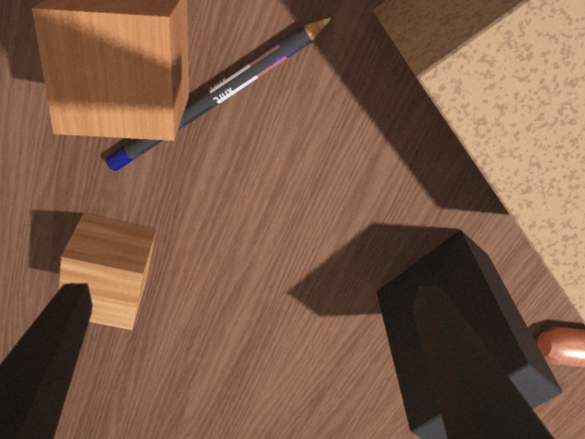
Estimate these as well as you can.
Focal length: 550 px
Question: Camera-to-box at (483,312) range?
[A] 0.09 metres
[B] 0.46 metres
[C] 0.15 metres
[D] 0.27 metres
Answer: [D] 0.27 metres

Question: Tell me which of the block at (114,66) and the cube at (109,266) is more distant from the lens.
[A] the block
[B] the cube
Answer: [B] the cube

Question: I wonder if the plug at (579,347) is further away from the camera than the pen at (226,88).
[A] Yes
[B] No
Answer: [A] Yes

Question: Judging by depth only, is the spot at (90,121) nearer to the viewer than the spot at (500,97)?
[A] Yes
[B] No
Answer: [B] No

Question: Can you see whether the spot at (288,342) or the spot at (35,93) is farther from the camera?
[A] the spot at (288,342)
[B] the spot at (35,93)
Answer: [A] the spot at (288,342)

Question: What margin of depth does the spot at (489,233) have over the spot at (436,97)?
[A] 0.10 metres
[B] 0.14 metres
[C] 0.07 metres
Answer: [B] 0.14 metres

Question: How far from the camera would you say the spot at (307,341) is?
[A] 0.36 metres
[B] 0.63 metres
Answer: [A] 0.36 metres

